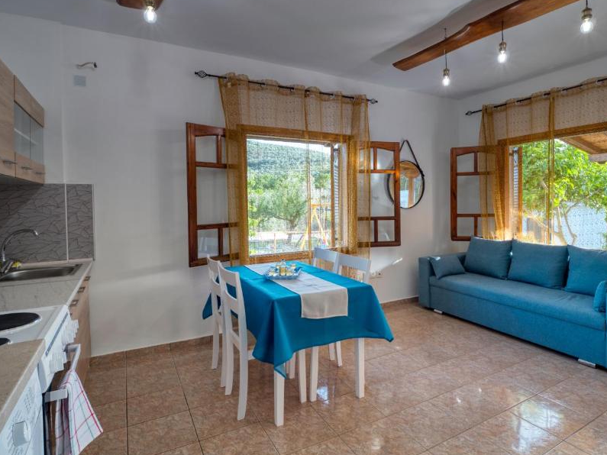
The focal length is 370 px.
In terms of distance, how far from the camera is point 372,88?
14.0 ft

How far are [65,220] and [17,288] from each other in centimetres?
101

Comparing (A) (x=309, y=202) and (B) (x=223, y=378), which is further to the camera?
(A) (x=309, y=202)

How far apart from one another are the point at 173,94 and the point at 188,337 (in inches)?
85.9

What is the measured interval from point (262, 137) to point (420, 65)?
5.63ft

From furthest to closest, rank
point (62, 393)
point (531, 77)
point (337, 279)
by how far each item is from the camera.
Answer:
point (531, 77) > point (337, 279) > point (62, 393)

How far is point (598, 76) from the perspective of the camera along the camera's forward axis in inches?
131

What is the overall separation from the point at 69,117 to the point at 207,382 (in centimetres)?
230

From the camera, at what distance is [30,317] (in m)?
1.63

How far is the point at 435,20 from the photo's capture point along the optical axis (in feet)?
8.75

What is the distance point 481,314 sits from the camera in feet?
12.0

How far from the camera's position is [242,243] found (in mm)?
3513

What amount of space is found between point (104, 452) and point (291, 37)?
3.08 meters

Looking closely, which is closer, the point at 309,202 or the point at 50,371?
the point at 50,371

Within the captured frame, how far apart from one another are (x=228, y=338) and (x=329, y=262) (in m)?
1.34

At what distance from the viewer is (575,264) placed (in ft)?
10.6

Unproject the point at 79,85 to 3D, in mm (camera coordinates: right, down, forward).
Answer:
(-1767, -1132, 3054)

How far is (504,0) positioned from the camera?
7.76 ft

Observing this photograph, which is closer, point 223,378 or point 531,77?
point 223,378

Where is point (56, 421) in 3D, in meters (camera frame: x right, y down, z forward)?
(-0.82, 0.64, 1.35)

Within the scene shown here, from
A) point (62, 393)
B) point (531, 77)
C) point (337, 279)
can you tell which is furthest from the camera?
point (531, 77)

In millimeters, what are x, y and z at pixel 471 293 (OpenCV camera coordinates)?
(1750, 682, 3744)

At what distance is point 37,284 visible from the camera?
2.26 meters
